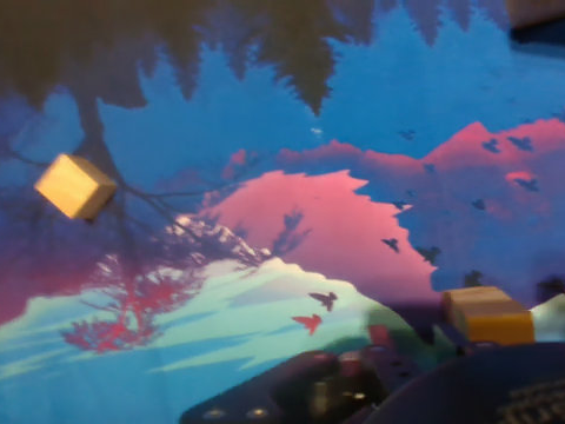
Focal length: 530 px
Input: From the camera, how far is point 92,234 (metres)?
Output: Approximately 0.391 metres
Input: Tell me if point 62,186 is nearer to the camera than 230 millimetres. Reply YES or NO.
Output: NO
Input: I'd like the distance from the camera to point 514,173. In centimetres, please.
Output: Approximately 34.9 centimetres
